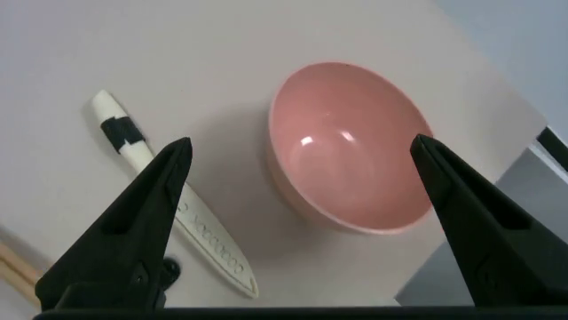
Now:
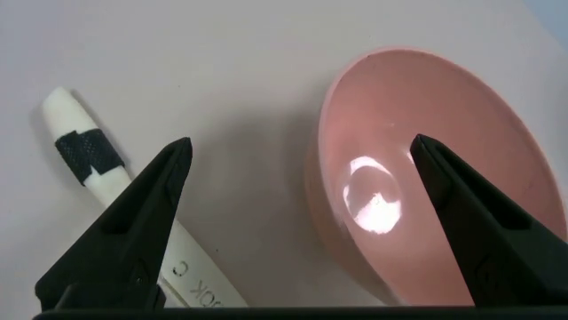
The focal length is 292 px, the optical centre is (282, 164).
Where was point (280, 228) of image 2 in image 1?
[255, 188]
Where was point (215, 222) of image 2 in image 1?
[208, 182]
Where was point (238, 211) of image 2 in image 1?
[224, 175]
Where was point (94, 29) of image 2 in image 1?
[122, 50]
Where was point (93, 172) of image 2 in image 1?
[126, 142]
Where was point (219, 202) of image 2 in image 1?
[211, 169]
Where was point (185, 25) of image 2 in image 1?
[187, 47]
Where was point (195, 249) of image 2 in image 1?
[194, 197]
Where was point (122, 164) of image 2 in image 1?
[143, 139]
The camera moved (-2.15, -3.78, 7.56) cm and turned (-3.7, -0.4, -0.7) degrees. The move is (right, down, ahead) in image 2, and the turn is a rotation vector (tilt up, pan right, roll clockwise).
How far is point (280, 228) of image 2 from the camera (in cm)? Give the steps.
Same point in image 1: (255, 188)
Lens distortion: small
Without the rotation = (255, 188) rotated by (3.7, 0.4, 0.7) degrees = (257, 169)
Parallax in y = 169 - 228 = -59 px
Pixels from centre = 169 - 164 = 5 px
Depth = (focal length * move down - pixels from centre * move ahead) / parallax = (292 * (-3.78) - 5 * 7.56) / (-59) = (-1103.76 - 37.8) / (-59) = -1141.56 / (-59) = 19.3 cm
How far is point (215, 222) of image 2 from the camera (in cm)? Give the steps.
Same point in image 1: (208, 182)
Lens distortion: small
Without the rotation = (208, 182) rotated by (3.7, 0.4, 0.7) degrees = (210, 162)
Parallax in y = 162 - 222 = -60 px
Pixels from centre = 162 - 164 = -2 px
Depth = (focal length * move down - pixels from centre * move ahead) / parallax = (292 * (-3.78) - (-2) * 7.56) / (-60) = (-1103.76 - (-15.12)) / (-60) = -1088.64 / (-60) = 18.1 cm
